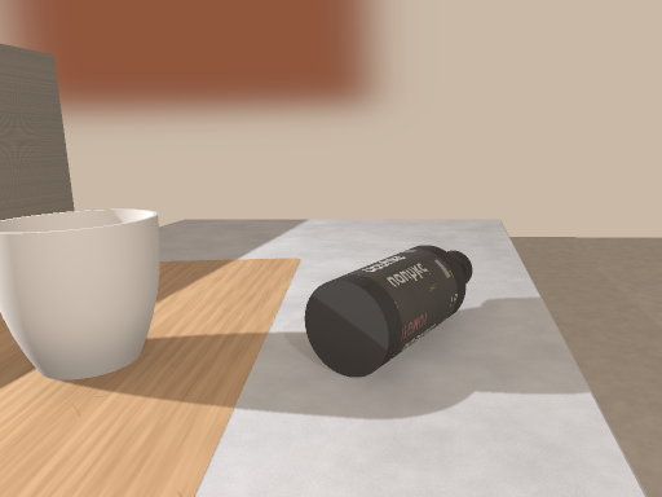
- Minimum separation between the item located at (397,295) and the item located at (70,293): 0.096 m
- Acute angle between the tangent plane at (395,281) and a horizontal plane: 36 degrees
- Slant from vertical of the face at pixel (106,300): 11 degrees
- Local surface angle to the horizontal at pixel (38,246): 89 degrees
